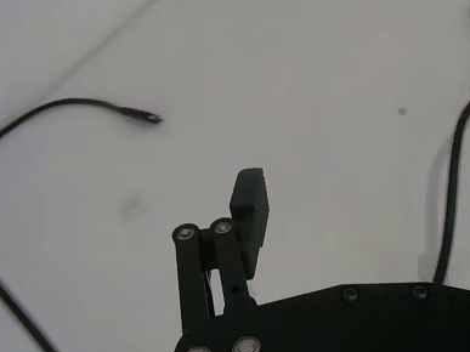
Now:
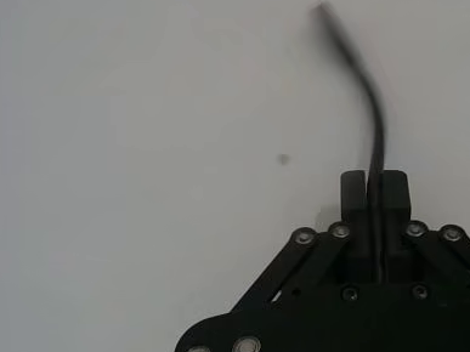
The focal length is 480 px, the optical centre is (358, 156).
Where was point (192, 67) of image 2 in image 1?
[322, 61]
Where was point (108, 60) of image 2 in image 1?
[261, 62]
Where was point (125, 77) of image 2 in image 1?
[275, 72]
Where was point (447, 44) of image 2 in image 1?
out of view
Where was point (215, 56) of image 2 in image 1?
[338, 51]
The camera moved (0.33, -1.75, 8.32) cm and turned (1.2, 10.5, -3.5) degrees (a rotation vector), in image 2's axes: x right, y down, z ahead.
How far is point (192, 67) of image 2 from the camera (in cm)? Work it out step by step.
Match in image 1: (322, 61)
Lens distortion: small
Without the rotation = (322, 61) rotated by (-1.2, -10.5, 3.5) degrees = (237, 64)
Disparity in x = 237 - 192 = 45 px
Pixels from centre = 237 - 358 = -121 px
Depth = (focal length × move right - pixels from centre × move ahead) / disparity = (480 × 0.33 - (-121) × 8.32) / 45 = (158.4 - (-1006.72)) / 45 = 1165.12 / 45 = 25.9 cm
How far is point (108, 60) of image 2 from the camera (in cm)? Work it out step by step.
Match in image 1: (261, 62)
Lens distortion: small
Without the rotation = (261, 62) rotated by (-1.2, -10.5, 3.5) degrees = (172, 59)
Disparity in x = 172 - 108 = 64 px
Pixels from centre = 172 - 358 = -186 px
Depth = (focal length × move right - pixels from centre × move ahead) / disparity = (480 × 0.33 - (-186) × 8.32) / 64 = (158.4 - (-1547.52)) / 64 = 1705.92 / 64 = 26.7 cm
